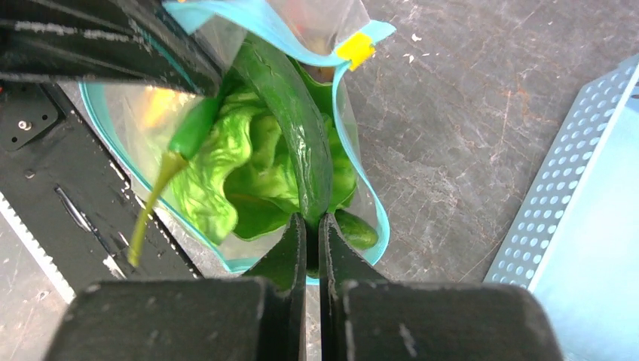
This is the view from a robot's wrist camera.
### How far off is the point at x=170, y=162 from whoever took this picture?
14.5 centimeters

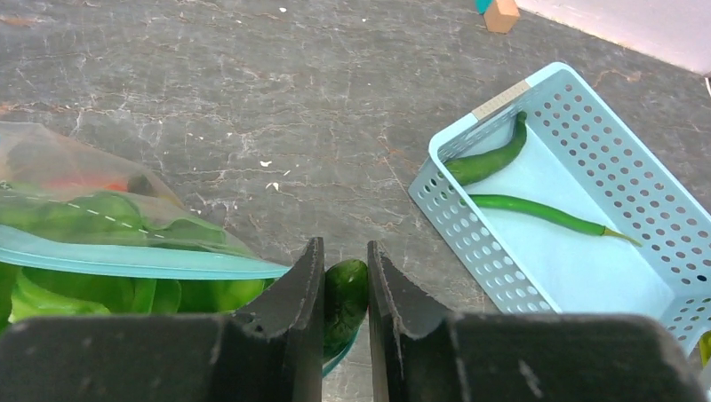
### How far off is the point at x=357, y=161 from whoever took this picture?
39.5 centimeters

